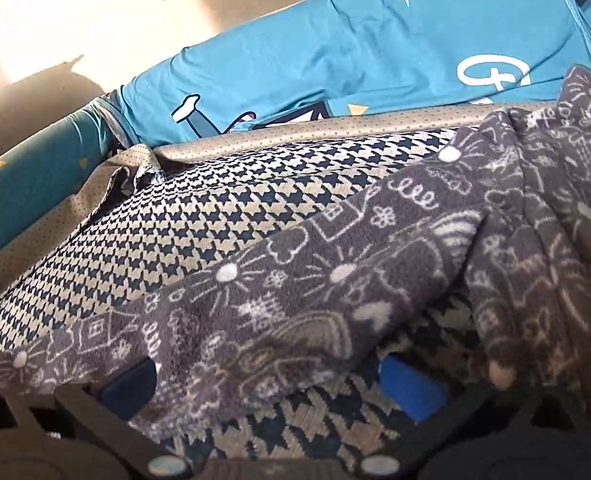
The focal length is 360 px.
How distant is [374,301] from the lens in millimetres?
135

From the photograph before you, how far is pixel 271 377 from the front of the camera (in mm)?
131

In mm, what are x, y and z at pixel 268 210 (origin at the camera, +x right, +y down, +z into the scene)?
(-21, -24, 284)

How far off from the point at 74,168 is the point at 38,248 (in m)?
0.141

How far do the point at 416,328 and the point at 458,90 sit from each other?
0.275 metres

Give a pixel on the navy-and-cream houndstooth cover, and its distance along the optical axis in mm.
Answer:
[187,235], 296 mm

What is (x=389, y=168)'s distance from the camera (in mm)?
269

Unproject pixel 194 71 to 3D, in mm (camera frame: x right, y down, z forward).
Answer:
(-138, -242, 458)

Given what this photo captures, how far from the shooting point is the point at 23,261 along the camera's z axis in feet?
1.225

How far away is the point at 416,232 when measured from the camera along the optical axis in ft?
0.510

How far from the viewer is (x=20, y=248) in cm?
37.7

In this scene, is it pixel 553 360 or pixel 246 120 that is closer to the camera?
pixel 553 360

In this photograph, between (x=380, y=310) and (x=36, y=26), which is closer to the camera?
(x=380, y=310)

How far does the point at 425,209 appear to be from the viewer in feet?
0.625

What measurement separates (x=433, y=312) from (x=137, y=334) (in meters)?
0.169

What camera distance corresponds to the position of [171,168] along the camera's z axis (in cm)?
48.7

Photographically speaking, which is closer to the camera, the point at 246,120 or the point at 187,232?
the point at 187,232

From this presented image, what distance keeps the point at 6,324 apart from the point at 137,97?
1.322ft
